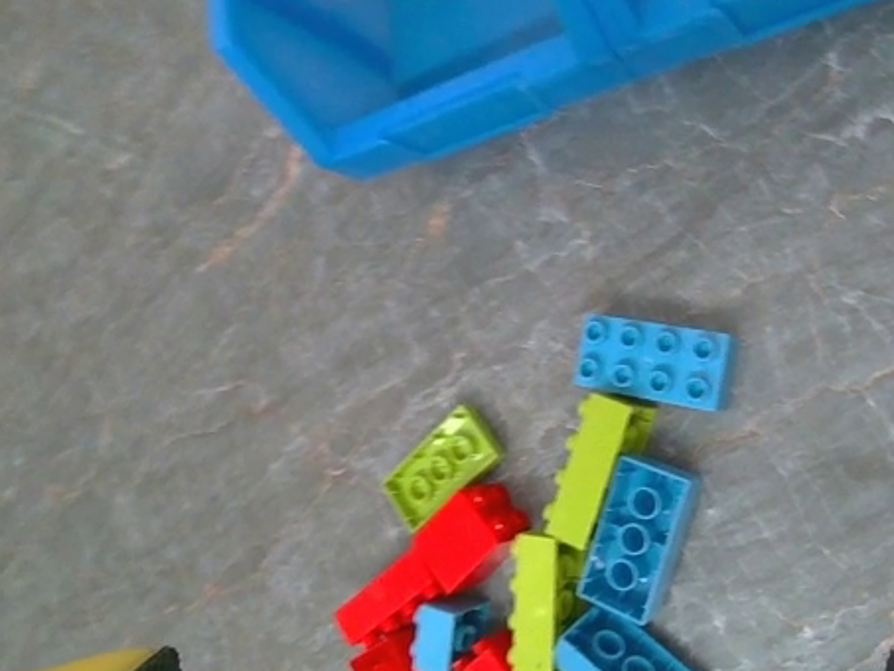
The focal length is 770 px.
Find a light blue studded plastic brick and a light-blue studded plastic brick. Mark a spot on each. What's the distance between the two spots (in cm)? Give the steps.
Light blue studded plastic brick: pixel (658, 362), depth ≈ 32.0 cm
Light-blue studded plastic brick: pixel (644, 520), depth ≈ 32.8 cm
Gap across the image ≈ 6.7 cm
Depth gap = 32.8 − 32.0 = 0.8 cm
Straight-line distance = √(gap across the image² + depth gap²) = √(6.7² + 0.8²) = 6.7 cm
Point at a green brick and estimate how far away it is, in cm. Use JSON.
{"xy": [460, 450], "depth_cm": 37.9}
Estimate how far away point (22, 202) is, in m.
0.590
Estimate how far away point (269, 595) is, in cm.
45.2
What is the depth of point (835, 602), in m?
0.302
